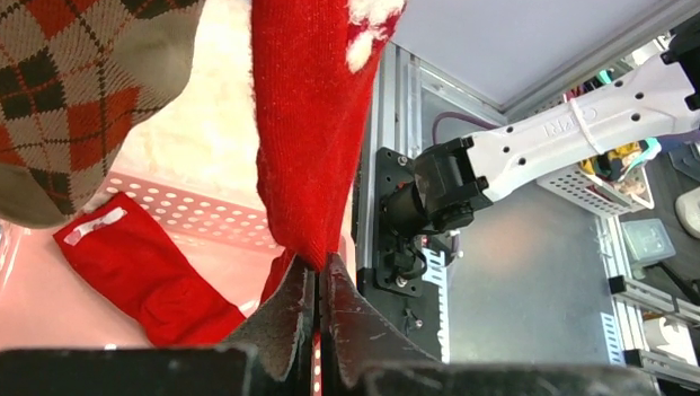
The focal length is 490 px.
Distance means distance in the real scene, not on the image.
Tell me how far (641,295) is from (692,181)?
3.446 m

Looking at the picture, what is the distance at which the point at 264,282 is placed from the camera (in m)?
0.112

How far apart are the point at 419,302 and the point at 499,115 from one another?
446mm

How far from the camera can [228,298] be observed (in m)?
0.465

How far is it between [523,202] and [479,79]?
225 millimetres

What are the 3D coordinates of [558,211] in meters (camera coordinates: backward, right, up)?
(-0.867, 0.360, -0.024)

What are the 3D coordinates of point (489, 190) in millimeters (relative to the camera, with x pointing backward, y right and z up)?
(-500, 140, 8)

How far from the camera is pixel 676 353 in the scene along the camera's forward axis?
88.4 centimetres

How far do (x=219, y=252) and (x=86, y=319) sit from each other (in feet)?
0.443

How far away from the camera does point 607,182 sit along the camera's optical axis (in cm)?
85.6

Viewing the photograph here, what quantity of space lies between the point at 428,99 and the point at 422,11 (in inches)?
5.24

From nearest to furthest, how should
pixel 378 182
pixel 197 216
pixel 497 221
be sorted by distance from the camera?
pixel 197 216 → pixel 378 182 → pixel 497 221

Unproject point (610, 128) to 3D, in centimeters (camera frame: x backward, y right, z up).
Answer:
(-45.8, 23.7, 6.4)

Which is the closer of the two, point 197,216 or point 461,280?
point 197,216

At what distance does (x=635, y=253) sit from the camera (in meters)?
2.457

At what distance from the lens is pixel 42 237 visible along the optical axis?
0.389 meters

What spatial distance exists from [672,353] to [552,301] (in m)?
0.290

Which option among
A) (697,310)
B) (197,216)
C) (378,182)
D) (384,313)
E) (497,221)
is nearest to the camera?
(384,313)

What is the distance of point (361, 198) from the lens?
0.629m

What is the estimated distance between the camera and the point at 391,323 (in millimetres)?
90

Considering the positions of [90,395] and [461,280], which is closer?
[90,395]

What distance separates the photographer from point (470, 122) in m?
0.828

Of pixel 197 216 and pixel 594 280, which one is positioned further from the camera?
pixel 594 280
